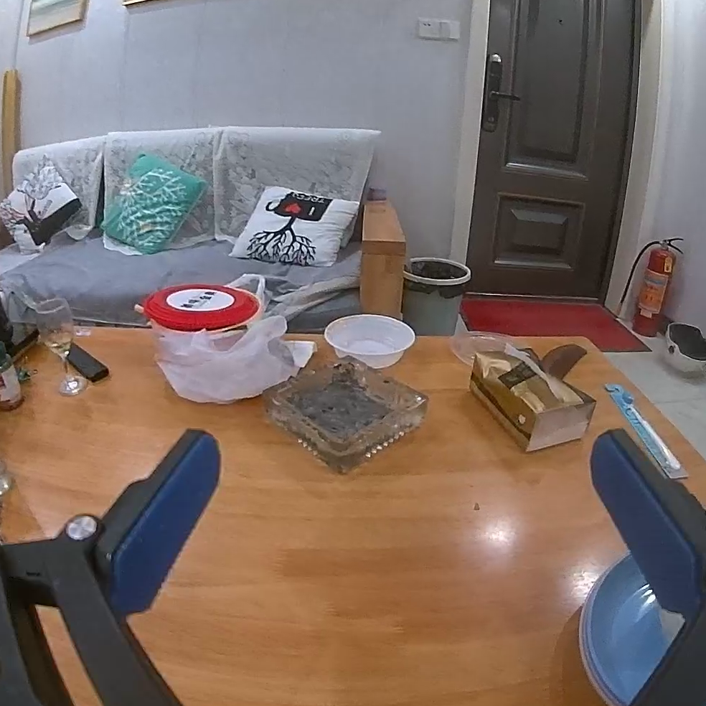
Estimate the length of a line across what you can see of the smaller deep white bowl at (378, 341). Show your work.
Physical size: about 13.4 cm
Edge pixels: (328, 325), (406, 350)
Size in pixels = sqrt((406 - 328)^2 + (350 - 325)^2) = 82 px
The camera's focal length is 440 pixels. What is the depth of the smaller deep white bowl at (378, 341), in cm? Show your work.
Depth = focal length * physical size / size in pixels = 440 * 13.4 / 82 = 71.9 cm
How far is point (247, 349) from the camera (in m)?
0.511
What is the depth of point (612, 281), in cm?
228.0
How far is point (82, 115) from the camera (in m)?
1.526
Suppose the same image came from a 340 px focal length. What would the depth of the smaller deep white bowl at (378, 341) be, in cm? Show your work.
Depth = focal length * physical size / size in pixels = 340 * 13.4 / 82 = 55.6 cm
